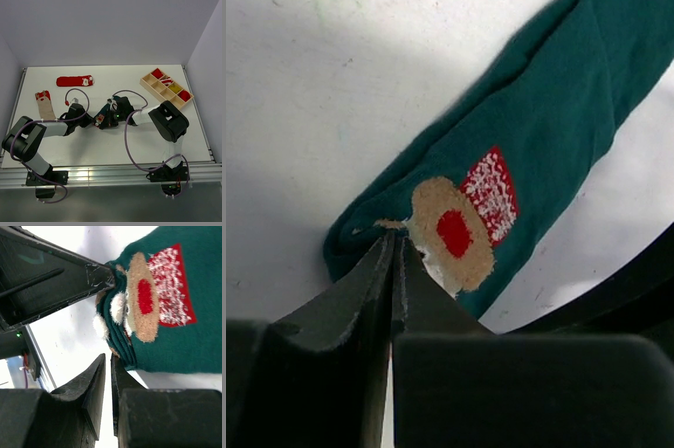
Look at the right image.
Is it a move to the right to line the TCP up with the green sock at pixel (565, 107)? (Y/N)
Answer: Y
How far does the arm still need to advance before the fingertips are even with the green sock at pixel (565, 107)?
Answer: roughly 2.9 inches
